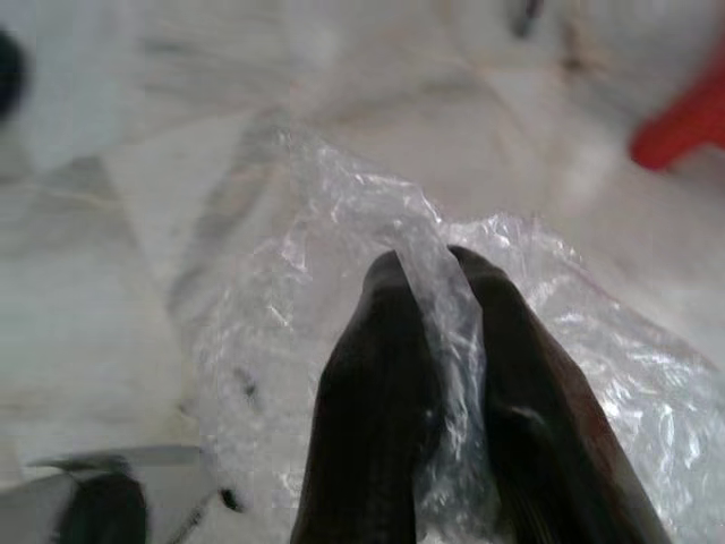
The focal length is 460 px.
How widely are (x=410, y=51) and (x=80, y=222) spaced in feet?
2.184

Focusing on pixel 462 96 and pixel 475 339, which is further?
pixel 462 96

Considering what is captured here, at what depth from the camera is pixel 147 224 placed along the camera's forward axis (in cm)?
79.5

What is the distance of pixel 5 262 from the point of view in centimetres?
82.9

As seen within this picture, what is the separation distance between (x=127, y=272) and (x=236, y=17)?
0.511 metres

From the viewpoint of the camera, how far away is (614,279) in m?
0.676

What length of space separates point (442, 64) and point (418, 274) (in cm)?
81.2

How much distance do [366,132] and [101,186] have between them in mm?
490

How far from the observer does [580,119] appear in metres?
0.769

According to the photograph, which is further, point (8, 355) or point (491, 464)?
point (8, 355)

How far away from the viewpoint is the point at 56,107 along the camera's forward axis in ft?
2.838

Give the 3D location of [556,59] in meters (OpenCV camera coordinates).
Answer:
(0.339, -0.359, 0.785)

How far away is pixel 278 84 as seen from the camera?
81.3 cm

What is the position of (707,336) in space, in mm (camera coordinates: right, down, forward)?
(483, 98, 631)

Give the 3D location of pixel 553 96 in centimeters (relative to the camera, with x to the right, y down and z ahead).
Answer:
(32.8, -29.0, 77.4)

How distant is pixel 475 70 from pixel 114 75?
2.194 ft

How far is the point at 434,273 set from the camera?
0.245ft

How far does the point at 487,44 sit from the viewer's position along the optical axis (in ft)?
2.596

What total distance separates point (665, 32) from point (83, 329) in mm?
1149

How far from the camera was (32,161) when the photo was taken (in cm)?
85.3
